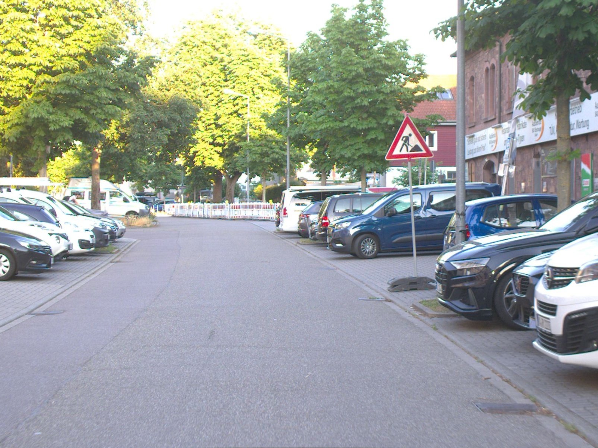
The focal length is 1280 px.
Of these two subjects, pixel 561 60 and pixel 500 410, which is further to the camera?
pixel 561 60

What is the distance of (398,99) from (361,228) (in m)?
10.4

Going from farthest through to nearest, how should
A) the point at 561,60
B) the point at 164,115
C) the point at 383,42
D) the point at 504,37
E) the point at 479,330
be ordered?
the point at 164,115
the point at 383,42
the point at 504,37
the point at 561,60
the point at 479,330

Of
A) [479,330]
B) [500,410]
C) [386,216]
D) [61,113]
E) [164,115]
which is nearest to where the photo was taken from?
[500,410]

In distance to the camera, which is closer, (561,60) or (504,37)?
(561,60)

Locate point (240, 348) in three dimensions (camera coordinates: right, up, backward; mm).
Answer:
(-605, -1274, -13229)

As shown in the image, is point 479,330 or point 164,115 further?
point 164,115

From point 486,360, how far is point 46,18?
28289 millimetres

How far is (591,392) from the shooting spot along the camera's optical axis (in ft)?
33.9

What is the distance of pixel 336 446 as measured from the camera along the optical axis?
803cm

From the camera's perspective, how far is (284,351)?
1300 centimetres

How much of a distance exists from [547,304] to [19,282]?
14.1 meters

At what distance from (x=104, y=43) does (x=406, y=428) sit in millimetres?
29732

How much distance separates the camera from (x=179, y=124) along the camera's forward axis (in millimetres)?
68178

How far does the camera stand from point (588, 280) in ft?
33.8

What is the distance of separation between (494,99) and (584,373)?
42.0 meters

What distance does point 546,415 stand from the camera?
9490 millimetres

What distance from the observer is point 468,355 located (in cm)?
1301

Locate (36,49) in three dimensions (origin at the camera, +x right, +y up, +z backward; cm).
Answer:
(-743, 491, -3625)

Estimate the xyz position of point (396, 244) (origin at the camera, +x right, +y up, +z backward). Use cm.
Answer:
(248, -51, -3250)

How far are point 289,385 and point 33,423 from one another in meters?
2.44

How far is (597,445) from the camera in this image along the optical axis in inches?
325

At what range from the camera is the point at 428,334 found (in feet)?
49.3
